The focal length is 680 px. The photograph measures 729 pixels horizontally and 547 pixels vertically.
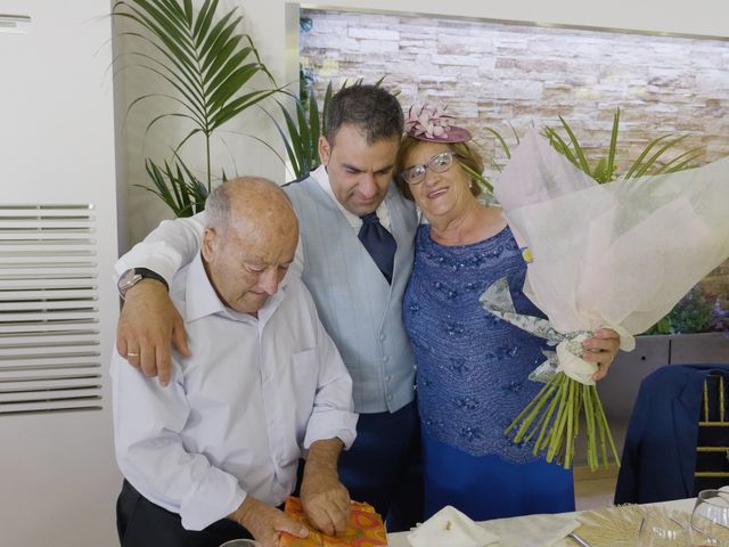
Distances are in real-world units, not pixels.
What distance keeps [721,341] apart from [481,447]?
319 cm

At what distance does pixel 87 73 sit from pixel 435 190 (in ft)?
5.31

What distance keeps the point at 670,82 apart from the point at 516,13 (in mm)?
1259

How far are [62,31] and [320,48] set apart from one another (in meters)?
1.34

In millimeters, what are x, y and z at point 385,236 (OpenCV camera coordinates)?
(64, -113, 2068)

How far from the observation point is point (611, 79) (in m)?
4.16

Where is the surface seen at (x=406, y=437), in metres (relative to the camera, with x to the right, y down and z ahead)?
(0.13, 0.53, 2.20)

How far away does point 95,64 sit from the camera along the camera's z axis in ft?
8.95

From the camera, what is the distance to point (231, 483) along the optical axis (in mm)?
1571

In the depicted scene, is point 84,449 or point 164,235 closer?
point 164,235

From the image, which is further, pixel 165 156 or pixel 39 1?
pixel 165 156

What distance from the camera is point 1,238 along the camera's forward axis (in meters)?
2.72

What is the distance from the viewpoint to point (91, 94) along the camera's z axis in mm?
2746

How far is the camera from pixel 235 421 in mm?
1666

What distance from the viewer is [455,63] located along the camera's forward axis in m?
3.84

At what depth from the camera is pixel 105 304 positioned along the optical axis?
2840 millimetres

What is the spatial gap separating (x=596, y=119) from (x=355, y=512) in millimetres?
3351

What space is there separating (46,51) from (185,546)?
6.59ft

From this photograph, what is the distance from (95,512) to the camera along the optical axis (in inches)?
115

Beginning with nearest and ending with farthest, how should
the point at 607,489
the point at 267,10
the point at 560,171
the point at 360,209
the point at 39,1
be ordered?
1. the point at 560,171
2. the point at 360,209
3. the point at 39,1
4. the point at 267,10
5. the point at 607,489

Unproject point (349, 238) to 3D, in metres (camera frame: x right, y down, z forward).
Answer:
(-0.05, -0.11, 2.06)

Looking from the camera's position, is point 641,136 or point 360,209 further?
point 641,136

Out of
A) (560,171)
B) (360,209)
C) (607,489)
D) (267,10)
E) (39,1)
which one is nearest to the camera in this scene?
(560,171)
